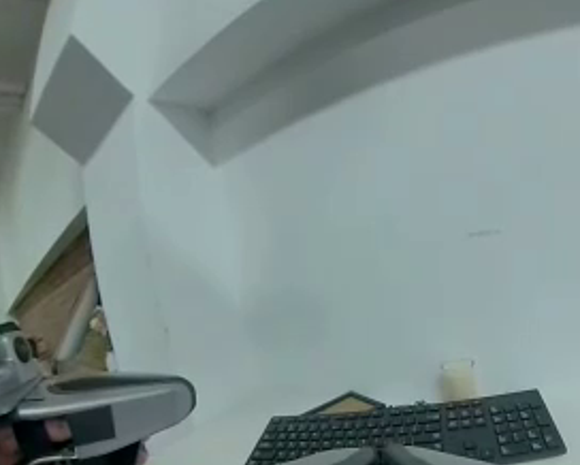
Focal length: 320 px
1. Which is at a greater distance from the camera, the spot at pixel (378, 355) or the spot at pixel (482, 124)?
spot at pixel (378, 355)
2. Does the spot at pixel (201, 52) appear deeper in the image than the spot at pixel (425, 350)? Yes or no?
Yes
3. Find the depth of the spot at pixel (355, 186). In inches, please. Roughly is fine. Number only.
23
4. What's the depth of the spot at pixel (171, 261) in this frame? In inches, please. Roughly is fine. Number only.
29
5. If you stretched a string from the spot at pixel (482, 124) straight to the spot at pixel (355, 186), how long would it be? In inches, please. Roughly is fine. Number only.
10
6. I want to know how far the spot at pixel (495, 105) is from the camera. In inches, please. Roughly is fine. Number only.
17
7. Taking depth into account, what's the distance between the spot at pixel (201, 52) and the spot at pixel (378, 355)? In inches, please. Roughly is fine. Number only.
27
